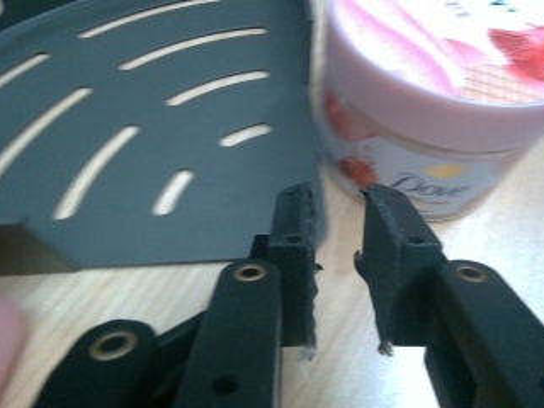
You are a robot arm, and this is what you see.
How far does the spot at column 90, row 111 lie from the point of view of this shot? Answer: 7.7 in
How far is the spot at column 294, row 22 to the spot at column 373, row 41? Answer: 5.1 in
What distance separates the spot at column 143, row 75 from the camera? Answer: 8.3 in
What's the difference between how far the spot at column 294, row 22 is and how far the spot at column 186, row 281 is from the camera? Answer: 3.4 in
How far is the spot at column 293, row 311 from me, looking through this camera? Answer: 3.1 in
